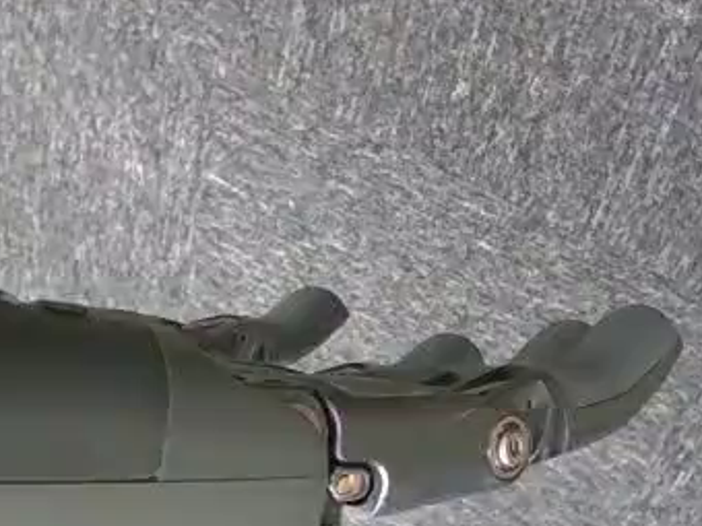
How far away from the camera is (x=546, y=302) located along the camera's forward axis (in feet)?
2.38

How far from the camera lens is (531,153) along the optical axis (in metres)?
0.67

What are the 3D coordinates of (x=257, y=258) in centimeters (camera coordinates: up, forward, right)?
(0.5, 87.0, -8.8)

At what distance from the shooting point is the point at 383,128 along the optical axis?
72.9 cm

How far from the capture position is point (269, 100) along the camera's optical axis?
77.4cm

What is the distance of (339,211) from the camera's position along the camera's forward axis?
79.0 centimetres

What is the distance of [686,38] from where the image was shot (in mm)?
574

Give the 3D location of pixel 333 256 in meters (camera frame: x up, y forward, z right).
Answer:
(0.006, 0.817, -0.014)

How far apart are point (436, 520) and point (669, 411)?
300 mm

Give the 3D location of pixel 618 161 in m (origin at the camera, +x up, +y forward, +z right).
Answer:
(0.074, 0.637, 0.196)

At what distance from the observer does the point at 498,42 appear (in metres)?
0.64

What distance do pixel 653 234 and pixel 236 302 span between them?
432mm

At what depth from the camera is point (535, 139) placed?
663 mm

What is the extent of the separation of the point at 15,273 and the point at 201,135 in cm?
37.5

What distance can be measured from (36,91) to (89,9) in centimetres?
13.1

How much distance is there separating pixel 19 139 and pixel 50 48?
0.414 feet

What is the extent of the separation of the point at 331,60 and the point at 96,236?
0.38m

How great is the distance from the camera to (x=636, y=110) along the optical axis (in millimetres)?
613
